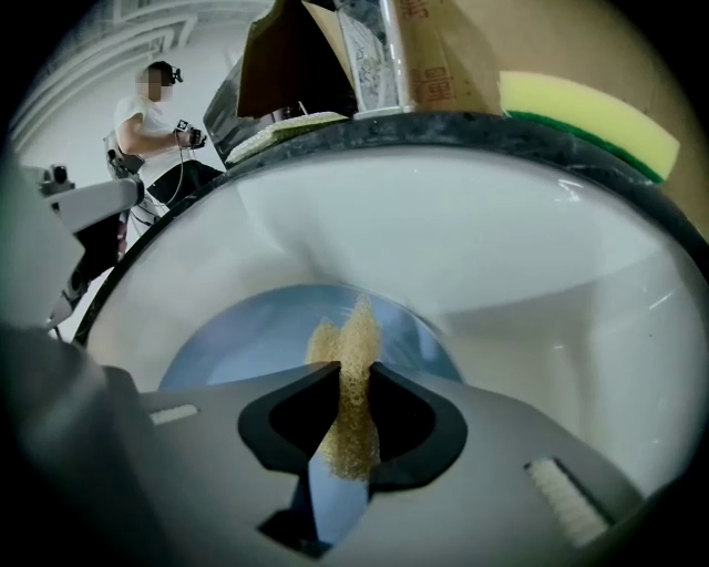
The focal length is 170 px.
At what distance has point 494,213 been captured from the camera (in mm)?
62

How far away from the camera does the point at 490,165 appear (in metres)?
0.05

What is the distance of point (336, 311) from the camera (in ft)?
0.54

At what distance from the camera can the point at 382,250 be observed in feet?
0.40

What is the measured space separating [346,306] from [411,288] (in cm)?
6.8

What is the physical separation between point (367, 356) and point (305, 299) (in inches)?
4.04

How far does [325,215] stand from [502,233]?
0.405ft

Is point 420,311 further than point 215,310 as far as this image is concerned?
No

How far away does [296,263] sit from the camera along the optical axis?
0.21 meters

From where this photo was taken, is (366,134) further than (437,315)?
No

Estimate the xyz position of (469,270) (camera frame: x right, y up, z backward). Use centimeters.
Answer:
(6.7, 0.6, -8.8)

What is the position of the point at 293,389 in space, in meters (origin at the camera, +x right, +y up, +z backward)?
(-0.028, -0.048, -0.064)

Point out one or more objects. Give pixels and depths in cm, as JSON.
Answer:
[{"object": "round blue plate", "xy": [245, 338], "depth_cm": 15.5}, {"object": "coarse tan sponge", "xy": [355, 332], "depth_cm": 10.5}]

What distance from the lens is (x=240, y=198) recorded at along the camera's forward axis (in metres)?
0.20

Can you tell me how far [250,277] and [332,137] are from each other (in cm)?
19.6

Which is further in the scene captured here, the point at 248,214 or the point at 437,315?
the point at 248,214

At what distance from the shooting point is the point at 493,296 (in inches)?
3.37

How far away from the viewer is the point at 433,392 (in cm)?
6.1
